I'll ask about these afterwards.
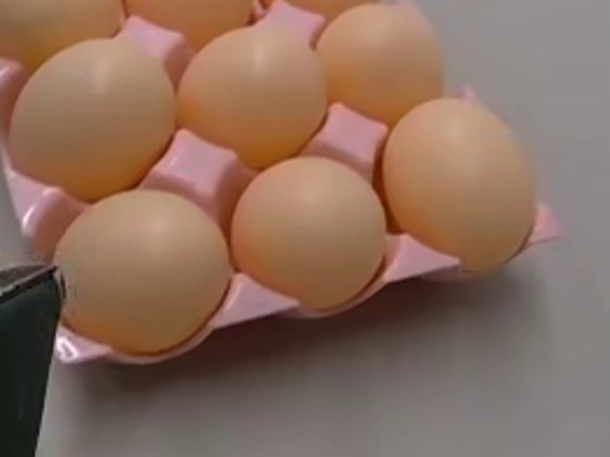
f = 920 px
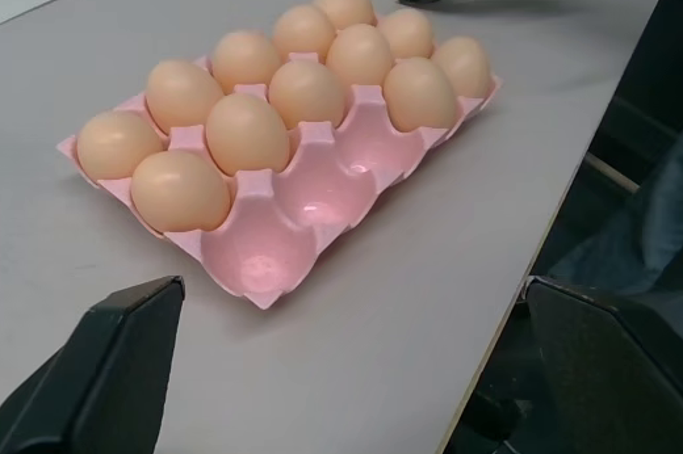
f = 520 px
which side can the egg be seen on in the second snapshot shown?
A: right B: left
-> B
